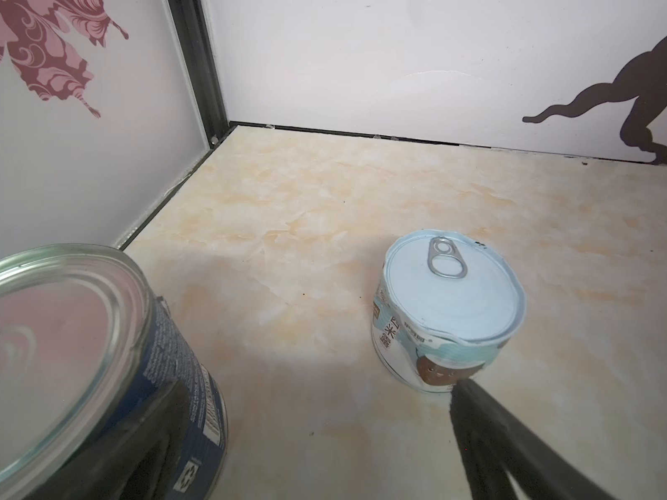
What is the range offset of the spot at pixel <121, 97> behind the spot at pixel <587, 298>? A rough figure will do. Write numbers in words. five centimetres
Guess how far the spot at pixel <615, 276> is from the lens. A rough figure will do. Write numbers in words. twenty-five centimetres
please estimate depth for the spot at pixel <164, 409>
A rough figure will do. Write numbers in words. eight centimetres
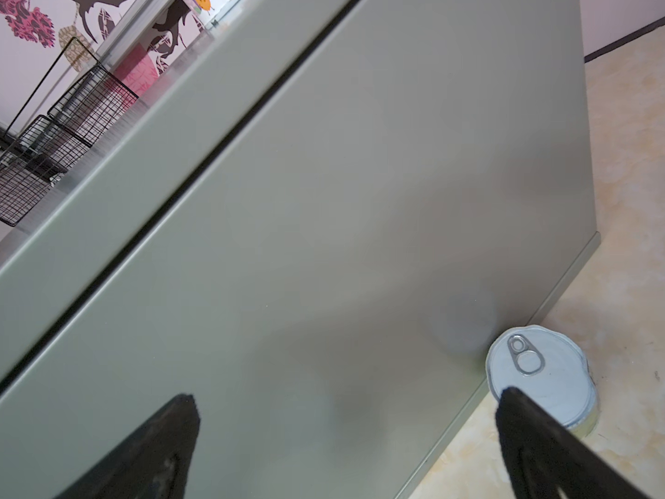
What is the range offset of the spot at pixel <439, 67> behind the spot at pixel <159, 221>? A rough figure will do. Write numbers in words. three centimetres
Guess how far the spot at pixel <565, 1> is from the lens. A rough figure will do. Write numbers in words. sixteen centimetres
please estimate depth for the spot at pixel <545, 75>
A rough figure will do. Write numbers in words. seventeen centimetres
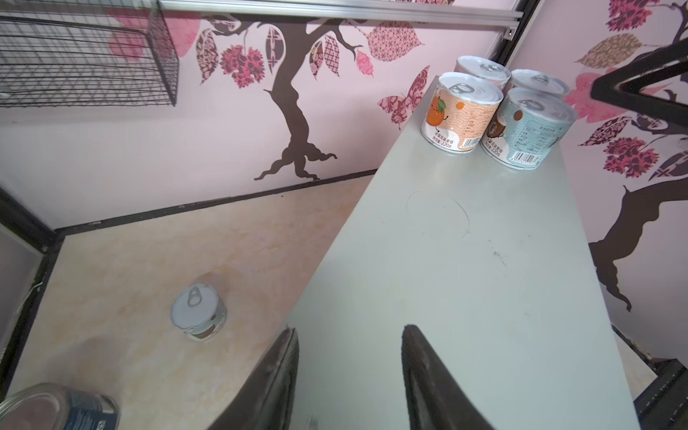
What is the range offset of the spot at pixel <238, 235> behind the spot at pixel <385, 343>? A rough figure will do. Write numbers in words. forty-four centimetres
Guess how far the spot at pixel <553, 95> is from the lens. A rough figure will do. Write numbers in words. thirty-one centimetres
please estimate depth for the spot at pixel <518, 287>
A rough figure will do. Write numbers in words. nineteen centimetres
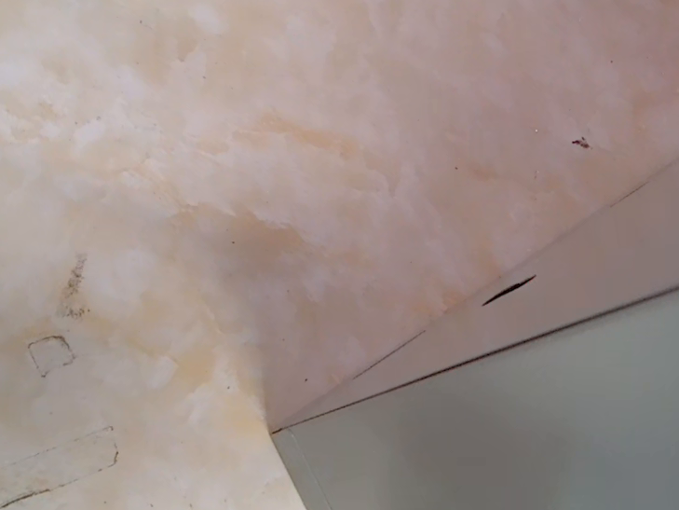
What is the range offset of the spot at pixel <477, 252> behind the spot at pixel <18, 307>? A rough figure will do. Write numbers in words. ten centimetres
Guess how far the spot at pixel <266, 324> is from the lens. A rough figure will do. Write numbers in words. twenty-five centimetres
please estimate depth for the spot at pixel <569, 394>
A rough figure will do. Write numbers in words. eleven centimetres
